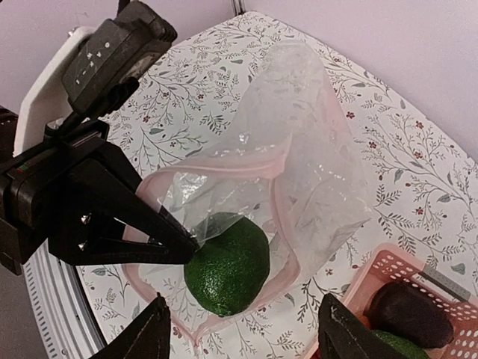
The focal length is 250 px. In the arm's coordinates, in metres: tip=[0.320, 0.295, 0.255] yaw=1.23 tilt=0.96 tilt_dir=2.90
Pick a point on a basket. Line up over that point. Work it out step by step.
Basket: pixel (390, 265)
Going straight down, the gripper lands at: (270, 308)
Offset right in the picture ≈ 0.151 m
Offset up in the picture ≈ 0.031 m
Picture right, in the arm's axes = (cos(yaw), sin(yaw)) = (cos(1.23), sin(1.23)) = (0.334, 0.942)
Picture up, in the arm's axes = (-sin(yaw), cos(yaw)) = (-0.942, 0.334)
Move = offset right × picture right + offset up × picture up = 0.151 × (0.334, 0.942) + 0.031 × (-0.942, 0.334) = (0.021, 0.153) m
Goal = tip + move = (0.320, 0.295) + (0.021, 0.153) = (0.341, 0.448) m
Distance to move = √(0.021² + 0.153²) = 0.154 m
Already lined up (within 0.02 m)? 0.154 ≥ 0.02, so no
